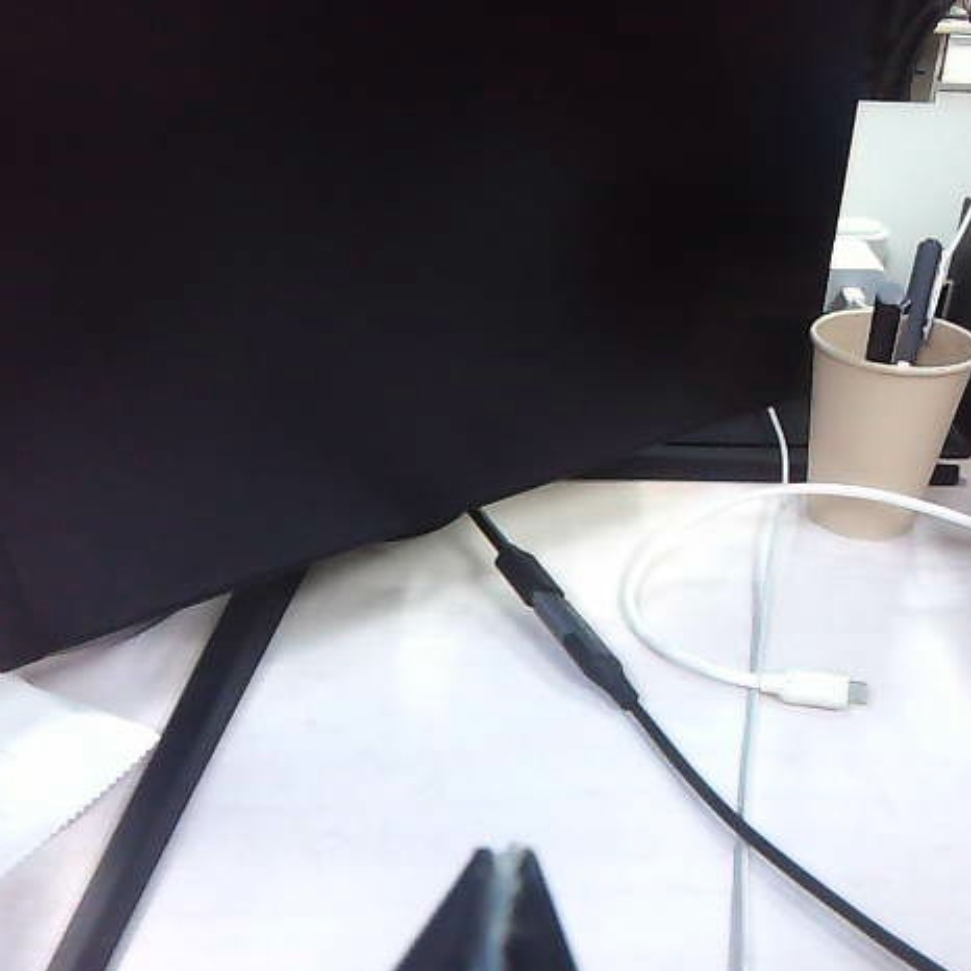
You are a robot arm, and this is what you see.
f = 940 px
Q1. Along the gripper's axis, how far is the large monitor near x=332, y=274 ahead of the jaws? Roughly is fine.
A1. Roughly 23 centimeters ahead of the tips.

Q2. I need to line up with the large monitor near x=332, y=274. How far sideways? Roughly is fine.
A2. 8 centimeters to the left, approximately.

